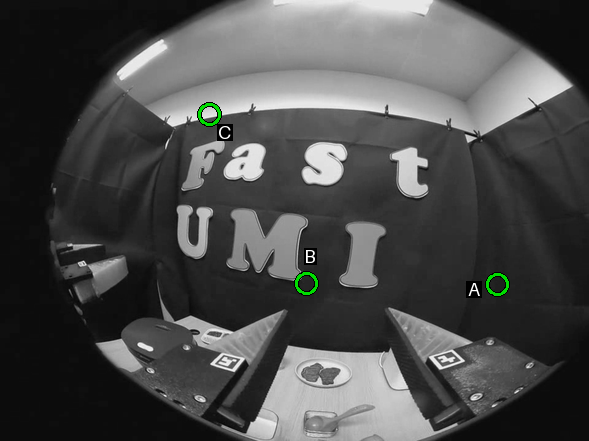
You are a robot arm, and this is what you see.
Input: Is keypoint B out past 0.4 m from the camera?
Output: Yes
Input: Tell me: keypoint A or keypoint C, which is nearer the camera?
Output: Keypoint A
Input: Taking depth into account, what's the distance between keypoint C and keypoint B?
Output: 1.576 m
